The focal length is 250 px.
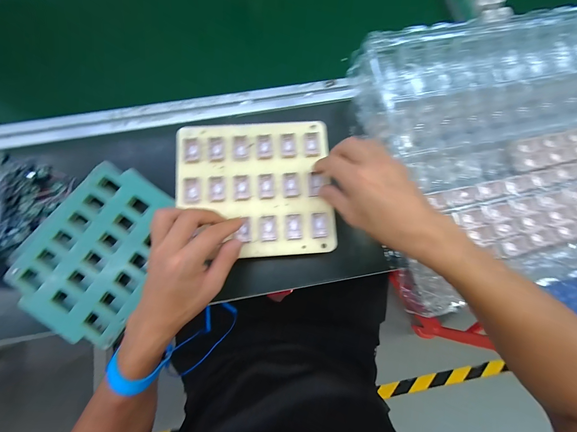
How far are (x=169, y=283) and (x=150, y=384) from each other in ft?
0.441

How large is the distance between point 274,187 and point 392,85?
0.719 ft

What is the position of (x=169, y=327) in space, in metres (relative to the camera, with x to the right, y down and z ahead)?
(-0.118, 0.110, 0.244)

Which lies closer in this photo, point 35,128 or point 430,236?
point 430,236

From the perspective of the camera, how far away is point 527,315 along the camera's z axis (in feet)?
0.679

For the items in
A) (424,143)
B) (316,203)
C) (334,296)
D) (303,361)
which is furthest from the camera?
(334,296)

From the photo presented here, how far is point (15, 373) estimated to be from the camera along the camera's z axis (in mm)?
1002

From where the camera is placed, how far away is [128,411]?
261mm

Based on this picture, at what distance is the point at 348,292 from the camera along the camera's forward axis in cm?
51.1

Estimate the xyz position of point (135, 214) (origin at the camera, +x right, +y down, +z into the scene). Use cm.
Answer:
(-23.4, -0.2, 37.6)

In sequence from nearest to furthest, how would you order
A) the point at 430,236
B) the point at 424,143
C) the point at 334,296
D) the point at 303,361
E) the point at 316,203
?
the point at 430,236 < the point at 316,203 < the point at 424,143 < the point at 303,361 < the point at 334,296

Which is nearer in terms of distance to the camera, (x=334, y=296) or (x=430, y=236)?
(x=430, y=236)

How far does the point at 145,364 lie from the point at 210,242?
138mm

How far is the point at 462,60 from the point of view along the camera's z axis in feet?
1.254

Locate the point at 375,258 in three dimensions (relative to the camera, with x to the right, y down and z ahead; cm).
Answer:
(13.3, 6.5, 38.1)

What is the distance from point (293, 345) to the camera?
44.2 cm

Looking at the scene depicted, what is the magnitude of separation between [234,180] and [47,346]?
1350 mm

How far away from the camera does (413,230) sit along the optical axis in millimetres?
230

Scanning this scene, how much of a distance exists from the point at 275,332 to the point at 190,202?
295mm

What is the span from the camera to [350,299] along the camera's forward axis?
1.650 ft

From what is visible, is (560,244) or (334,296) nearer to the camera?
(560,244)

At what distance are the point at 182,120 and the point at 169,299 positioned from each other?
309mm

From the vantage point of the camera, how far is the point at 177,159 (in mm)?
324
